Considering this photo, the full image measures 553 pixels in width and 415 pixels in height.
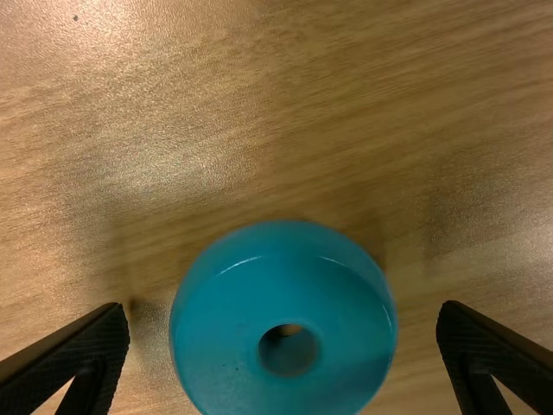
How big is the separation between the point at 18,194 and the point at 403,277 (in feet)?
0.370

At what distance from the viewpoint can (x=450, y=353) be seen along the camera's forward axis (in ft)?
0.253

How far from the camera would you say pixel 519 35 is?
8.8cm

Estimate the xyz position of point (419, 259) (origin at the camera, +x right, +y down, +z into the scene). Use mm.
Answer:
(43, 17, 103)

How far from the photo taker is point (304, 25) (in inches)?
3.31

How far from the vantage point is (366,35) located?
86 mm

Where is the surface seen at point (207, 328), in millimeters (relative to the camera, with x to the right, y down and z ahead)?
(-18, 30, 83)

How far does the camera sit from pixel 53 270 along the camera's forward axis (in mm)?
96

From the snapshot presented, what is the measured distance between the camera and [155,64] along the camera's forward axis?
3.31 inches

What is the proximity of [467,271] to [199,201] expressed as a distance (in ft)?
0.279

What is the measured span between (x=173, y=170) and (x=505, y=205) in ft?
0.320

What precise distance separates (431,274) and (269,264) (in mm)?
57

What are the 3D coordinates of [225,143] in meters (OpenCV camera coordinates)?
(-0.015, -0.016, 0.090)

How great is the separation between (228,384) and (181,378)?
1.2cm

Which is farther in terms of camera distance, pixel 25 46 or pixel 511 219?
pixel 511 219

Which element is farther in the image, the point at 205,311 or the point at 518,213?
the point at 518,213

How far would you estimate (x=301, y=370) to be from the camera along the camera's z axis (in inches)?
3.48

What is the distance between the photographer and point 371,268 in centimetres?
8.5

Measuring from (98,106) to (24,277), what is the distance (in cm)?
5.4

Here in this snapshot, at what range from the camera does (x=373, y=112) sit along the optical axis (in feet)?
0.298
